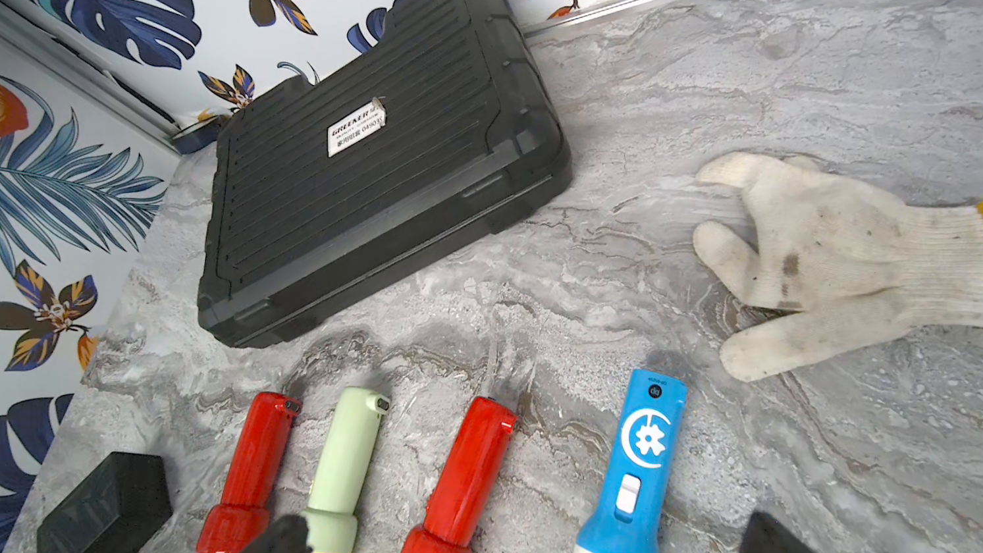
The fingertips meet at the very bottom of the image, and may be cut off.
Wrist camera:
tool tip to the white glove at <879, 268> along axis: 18.3 centimetres
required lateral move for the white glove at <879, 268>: right
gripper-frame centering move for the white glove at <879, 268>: 21.0 centimetres to the right, then 2.1 centimetres down
